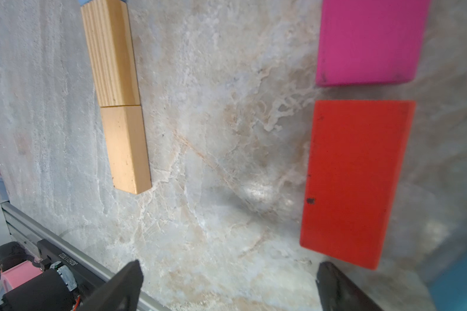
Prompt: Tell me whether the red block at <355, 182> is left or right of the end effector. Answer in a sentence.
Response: Relative to the end effector, the red block at <355, 182> falls on the right.

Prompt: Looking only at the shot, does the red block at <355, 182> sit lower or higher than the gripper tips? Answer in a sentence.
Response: In the shot, the red block at <355, 182> appears higher than the gripper tips.

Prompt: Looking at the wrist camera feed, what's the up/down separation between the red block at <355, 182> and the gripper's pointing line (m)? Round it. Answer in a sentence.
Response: In the eye-in-hand camera, the up/down gap between the gripper's aim and the red block at <355, 182> is 0.05 meters up.

